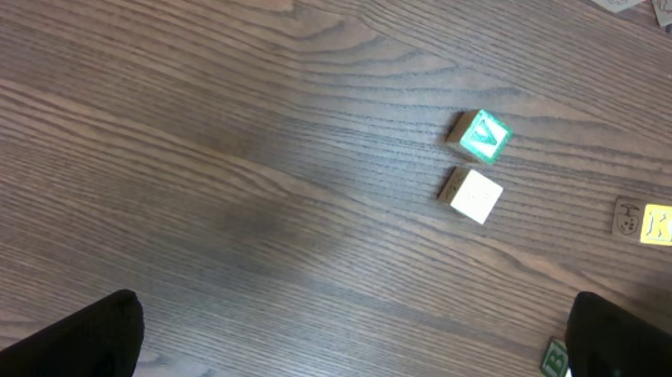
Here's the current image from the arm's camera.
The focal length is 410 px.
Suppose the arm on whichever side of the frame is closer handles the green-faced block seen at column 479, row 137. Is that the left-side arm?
No.
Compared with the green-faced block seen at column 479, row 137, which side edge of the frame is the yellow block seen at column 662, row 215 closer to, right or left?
Right.
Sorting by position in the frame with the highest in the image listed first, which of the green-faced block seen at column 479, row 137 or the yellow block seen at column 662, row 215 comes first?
The green-faced block.
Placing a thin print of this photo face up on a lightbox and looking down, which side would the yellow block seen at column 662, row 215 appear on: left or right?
Right.
